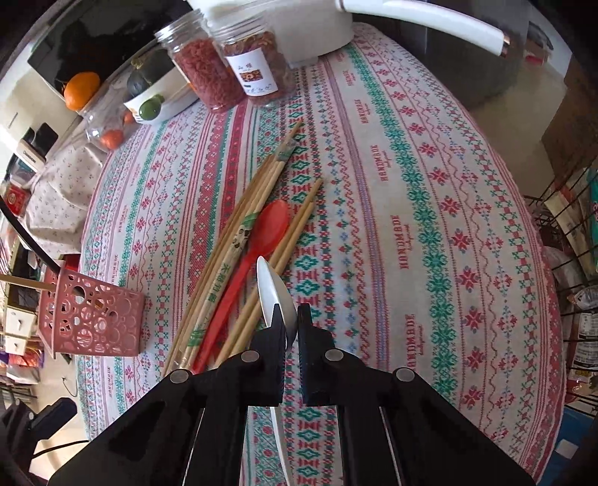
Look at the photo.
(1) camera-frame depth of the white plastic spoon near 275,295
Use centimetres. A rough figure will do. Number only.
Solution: 12
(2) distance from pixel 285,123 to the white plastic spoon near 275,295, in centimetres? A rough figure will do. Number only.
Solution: 18
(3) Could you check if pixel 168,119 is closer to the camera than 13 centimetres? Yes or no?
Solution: no
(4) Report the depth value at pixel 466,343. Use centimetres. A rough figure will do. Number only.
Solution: 11
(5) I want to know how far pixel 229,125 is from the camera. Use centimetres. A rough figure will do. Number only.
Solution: 24
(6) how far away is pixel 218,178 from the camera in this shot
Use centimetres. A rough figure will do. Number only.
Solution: 21
